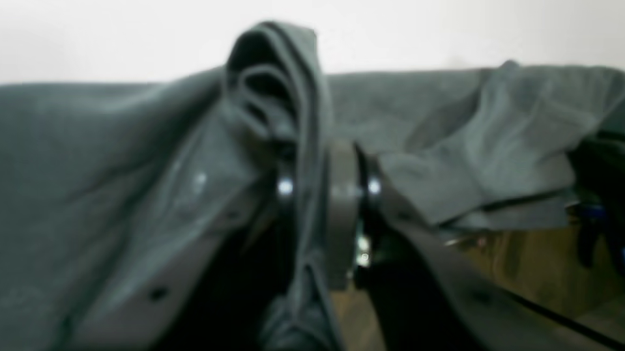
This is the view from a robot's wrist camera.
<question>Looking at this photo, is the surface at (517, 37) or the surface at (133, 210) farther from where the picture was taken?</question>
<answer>The surface at (517, 37) is farther.</answer>
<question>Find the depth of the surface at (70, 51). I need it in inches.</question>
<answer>The camera is 5.4 inches from the surface at (70, 51).</answer>
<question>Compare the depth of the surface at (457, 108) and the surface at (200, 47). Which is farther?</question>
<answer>The surface at (457, 108).</answer>
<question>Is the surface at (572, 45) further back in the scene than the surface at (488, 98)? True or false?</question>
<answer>true</answer>
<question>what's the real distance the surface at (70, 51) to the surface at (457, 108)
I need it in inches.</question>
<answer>Straight line: 7.2 inches.</answer>
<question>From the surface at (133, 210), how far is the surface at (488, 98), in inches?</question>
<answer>Approximately 7.5 inches.</answer>
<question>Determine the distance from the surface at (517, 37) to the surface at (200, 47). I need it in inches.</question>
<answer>They're about 8.3 inches apart.</answer>
